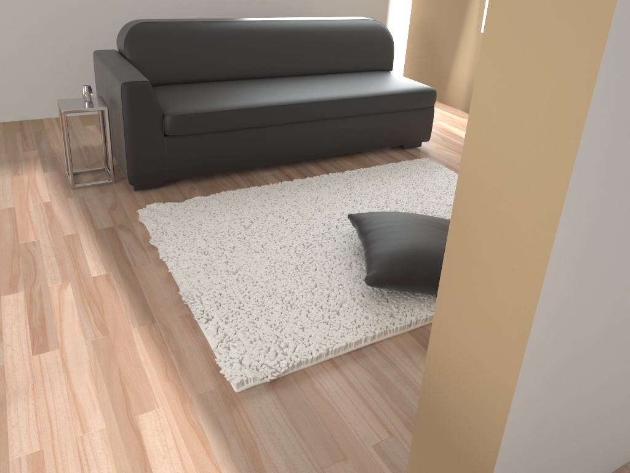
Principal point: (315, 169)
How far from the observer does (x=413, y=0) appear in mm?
5497

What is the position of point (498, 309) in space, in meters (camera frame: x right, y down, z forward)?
(0.38, 0.29, 1.11)

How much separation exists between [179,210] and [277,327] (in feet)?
3.49

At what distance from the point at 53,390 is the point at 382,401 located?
1.07 meters

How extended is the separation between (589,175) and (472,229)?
0.27 m

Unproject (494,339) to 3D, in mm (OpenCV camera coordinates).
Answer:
(376, 354, 1132)

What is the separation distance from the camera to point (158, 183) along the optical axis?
315 centimetres

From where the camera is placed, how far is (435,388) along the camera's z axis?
4.38 ft

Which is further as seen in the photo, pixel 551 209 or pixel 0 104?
pixel 0 104

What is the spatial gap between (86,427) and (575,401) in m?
1.36

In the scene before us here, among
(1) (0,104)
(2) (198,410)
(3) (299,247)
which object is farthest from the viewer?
(1) (0,104)

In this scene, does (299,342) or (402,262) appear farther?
(402,262)

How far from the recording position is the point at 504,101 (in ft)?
3.35

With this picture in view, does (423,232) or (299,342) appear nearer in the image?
(299,342)

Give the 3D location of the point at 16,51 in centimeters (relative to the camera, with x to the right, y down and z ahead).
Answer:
(-218, -86, 395)

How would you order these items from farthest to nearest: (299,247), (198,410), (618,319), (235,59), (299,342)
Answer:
(235,59) → (299,247) → (299,342) → (198,410) → (618,319)

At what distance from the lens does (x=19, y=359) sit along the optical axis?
6.10 ft

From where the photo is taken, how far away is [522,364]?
42.4 inches

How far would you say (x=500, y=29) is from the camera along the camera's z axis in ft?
3.30

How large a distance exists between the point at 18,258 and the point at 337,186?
1713mm

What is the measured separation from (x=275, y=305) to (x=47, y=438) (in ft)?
2.93

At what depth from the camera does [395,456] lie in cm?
159

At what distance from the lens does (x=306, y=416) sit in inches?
67.3
